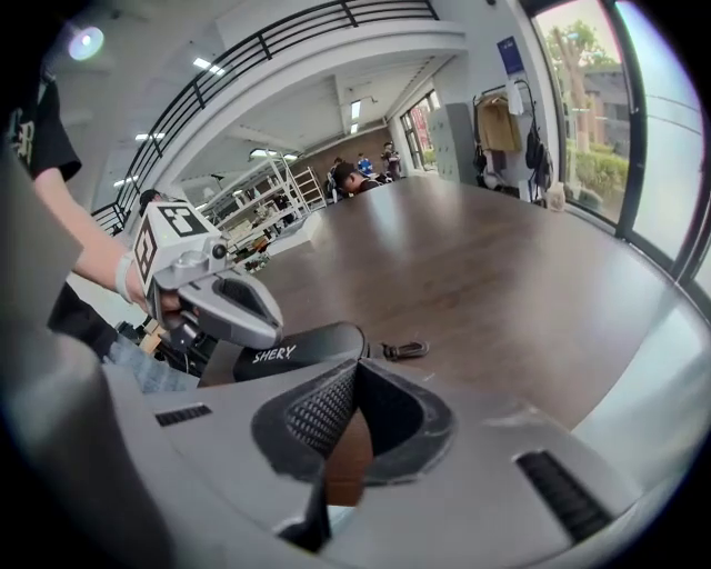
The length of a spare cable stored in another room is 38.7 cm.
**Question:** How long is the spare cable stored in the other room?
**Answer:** The spare cable is 38.7 cm long.

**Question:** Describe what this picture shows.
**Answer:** A fisheye view from a gripper shows a large brown table with a black case on it, a person on the left holding another gripper with square black-and-white markers, and a bright room with a railed upper level and other people in the background.

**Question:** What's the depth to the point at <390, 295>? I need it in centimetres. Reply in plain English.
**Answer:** The distance between the lens and the point at <390, 295> is 24 cm.

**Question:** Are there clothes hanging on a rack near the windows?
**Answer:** Yes, there are.

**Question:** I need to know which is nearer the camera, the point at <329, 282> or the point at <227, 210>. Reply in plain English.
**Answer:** For the point at <329, 282> versus the point at <227, 210>, closer to the camera is the point at <329, 282>.

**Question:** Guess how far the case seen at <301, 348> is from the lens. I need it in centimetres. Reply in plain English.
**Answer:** The distance between the camera and the case seen at <301, 348> comes out to 13 cm.

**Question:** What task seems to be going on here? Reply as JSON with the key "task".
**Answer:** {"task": "using hand-held grippers to handle a black case at a table"}

